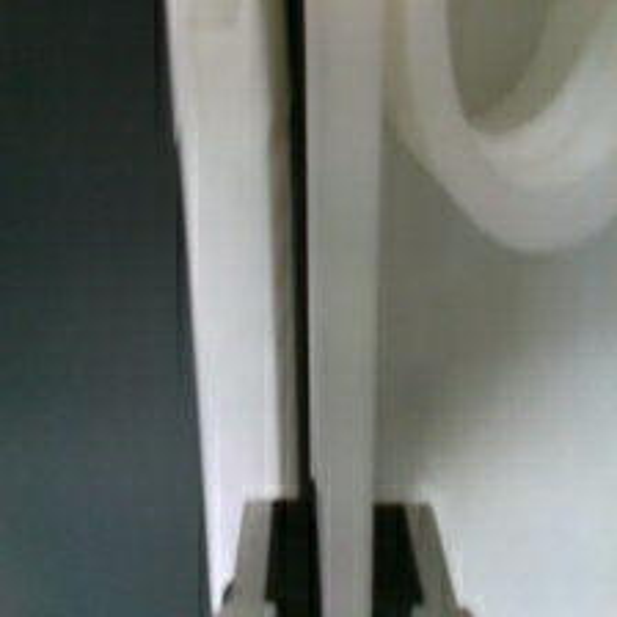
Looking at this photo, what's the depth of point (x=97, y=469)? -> 15.2 centimetres
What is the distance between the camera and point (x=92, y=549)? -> 15.9 centimetres
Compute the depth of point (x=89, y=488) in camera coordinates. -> 15.4 centimetres
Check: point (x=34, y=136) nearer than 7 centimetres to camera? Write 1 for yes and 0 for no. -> 0
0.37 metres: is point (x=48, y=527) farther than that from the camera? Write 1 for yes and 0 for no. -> 0
